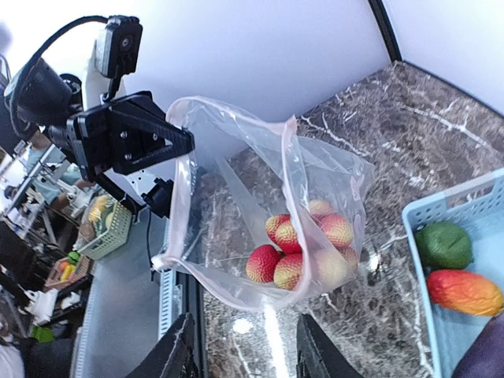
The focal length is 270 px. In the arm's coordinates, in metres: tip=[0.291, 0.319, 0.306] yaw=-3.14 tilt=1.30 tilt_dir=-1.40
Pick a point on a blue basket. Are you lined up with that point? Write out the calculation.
Blue basket: at (473, 204)
Spot straight below the gripper: (367, 371)
Gap right in the image ≈ 0.209 m
Gap up in the image ≈ 0.155 m
Image right, in the arm's axes = (cos(yaw), sin(yaw)) = (cos(-3.14), sin(-3.14)) = (-1.000, -0.002)
Image up, in the arm's axes = (-sin(yaw), cos(yaw)) = (0.002, -1.000)
Move = gap right * image right + gap up * image up = 0.209 * (-1.000, -0.002) + 0.155 * (0.002, -1.000) = (-0.209, -0.155) m
Target = tip + move = (0.291, 0.319) + (-0.209, -0.155) = (0.082, 0.164) m
Distance to move = sqrt((-0.209)^2 + (-0.155)^2) = 0.260 m
Lined up (within 0.02 m)? 0.260 >= 0.02, so no
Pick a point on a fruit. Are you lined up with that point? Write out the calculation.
Fruit: at (459, 290)
Spot straight below the gripper: (367, 371)
Gap right in the image ≈ 0.136 m
Gap up in the image ≈ 0.053 m
Image right, in the arm's axes = (cos(yaw), sin(yaw)) = (cos(-3.14), sin(-3.14)) = (-1.000, -0.002)
Image up, in the arm's axes = (-sin(yaw), cos(yaw)) = (0.002, -1.000)
Move = gap right * image right + gap up * image up = 0.136 * (-1.000, -0.002) + 0.053 * (0.002, -1.000) = (-0.136, -0.053) m
Target = tip + move = (0.291, 0.319) + (-0.136, -0.053) = (0.155, 0.266) m
Distance to move = sqrt((-0.136)^2 + (-0.053)^2) = 0.146 m
Lined up (within 0.02 m)? 0.146 >= 0.02, so no
